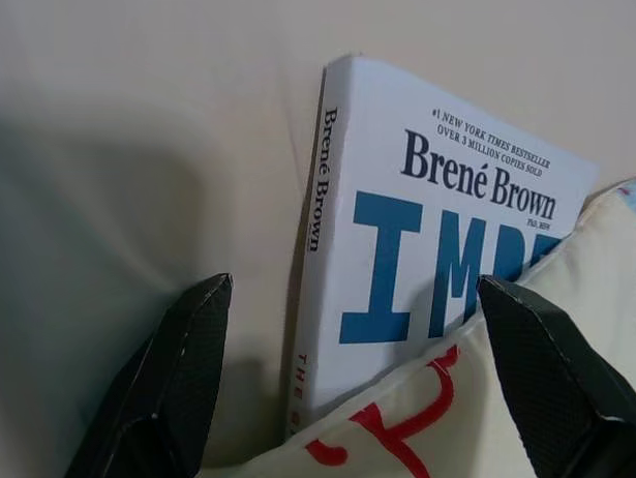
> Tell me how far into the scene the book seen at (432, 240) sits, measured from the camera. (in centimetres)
approximately 12.9 cm
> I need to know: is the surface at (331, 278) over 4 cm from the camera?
yes
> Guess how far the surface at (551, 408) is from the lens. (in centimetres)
approximately 7.7 cm
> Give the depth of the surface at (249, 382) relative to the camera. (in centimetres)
approximately 11.5 cm
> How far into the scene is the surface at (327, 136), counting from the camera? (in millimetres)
approximately 109 mm
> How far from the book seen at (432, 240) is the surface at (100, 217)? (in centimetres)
approximately 9.1 cm
